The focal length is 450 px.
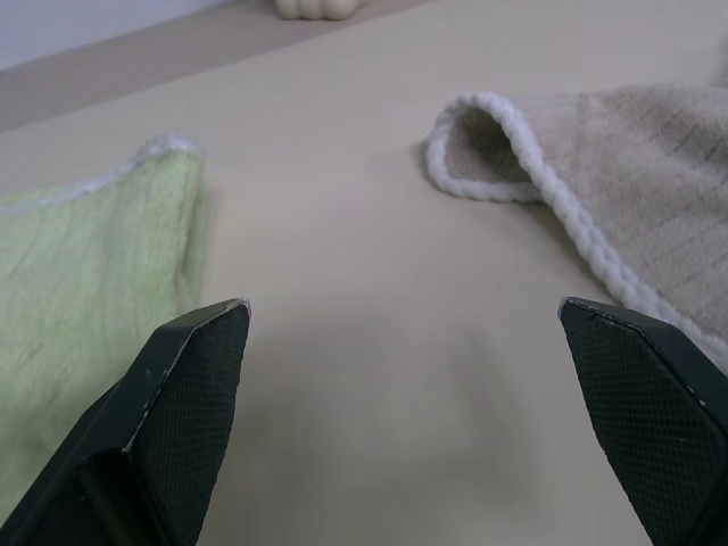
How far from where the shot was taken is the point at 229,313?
91 mm

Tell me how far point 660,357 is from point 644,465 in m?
0.019

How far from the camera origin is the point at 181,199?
0.629 feet

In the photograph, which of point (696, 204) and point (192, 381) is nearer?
point (192, 381)

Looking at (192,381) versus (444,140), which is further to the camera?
(444,140)

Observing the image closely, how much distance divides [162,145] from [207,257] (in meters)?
0.055

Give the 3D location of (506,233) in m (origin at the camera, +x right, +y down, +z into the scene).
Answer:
(0.059, -0.017, 0.185)

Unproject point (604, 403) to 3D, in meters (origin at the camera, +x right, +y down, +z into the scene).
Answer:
(0.046, 0.025, 0.085)

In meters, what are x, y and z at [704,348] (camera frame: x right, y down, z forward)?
(0.104, 0.023, 0.136)

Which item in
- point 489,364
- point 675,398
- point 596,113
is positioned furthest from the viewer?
point 596,113

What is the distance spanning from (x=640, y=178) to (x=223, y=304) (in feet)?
0.568

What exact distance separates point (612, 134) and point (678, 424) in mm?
167

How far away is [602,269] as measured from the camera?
161 millimetres

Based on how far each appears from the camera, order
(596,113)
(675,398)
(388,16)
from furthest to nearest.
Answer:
(388,16)
(596,113)
(675,398)

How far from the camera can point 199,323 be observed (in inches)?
3.03

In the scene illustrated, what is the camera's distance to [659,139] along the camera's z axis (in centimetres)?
19.0

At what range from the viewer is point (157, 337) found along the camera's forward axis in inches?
2.88

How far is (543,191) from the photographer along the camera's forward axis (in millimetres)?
179

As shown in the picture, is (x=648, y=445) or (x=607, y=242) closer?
(x=648, y=445)

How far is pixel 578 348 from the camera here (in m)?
0.096

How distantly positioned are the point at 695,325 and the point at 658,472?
96mm

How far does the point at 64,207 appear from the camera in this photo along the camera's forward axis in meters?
0.211

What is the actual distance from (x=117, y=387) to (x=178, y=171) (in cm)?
15.7
